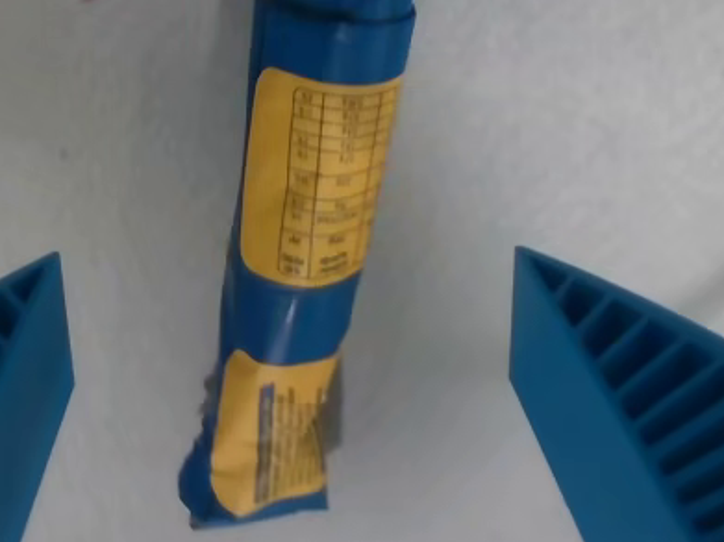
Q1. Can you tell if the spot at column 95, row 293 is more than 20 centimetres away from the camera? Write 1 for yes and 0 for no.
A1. 1

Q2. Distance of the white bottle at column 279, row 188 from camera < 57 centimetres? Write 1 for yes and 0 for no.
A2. not in this picture

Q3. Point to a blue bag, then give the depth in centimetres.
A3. column 302, row 219, 24.8 centimetres

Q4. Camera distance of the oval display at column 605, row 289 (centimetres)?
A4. not in this picture

